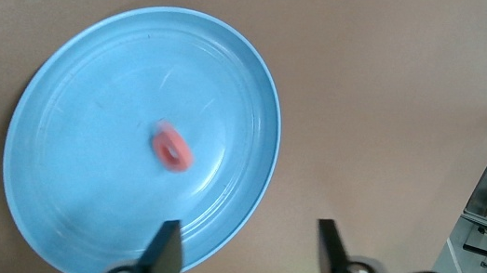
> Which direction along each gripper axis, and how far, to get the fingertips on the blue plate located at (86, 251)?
11.2 cm left, then 4.6 cm down, then 6.9 cm forward
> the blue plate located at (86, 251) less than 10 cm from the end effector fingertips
no
